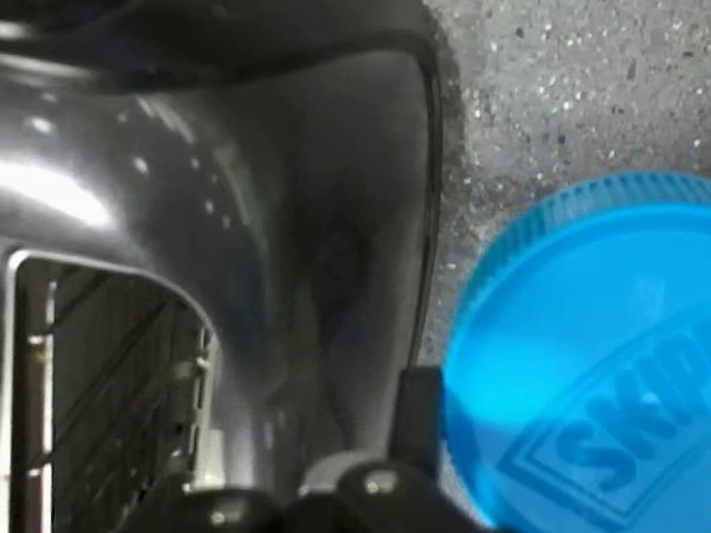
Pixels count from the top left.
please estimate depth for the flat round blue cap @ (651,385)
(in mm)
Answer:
about 148 mm
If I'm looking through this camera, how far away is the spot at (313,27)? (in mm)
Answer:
about 212 mm
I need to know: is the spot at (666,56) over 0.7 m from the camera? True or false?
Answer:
false
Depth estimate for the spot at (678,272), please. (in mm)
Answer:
about 143 mm
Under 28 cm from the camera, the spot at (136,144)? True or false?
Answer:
true
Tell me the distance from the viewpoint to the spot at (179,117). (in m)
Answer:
about 0.176 m
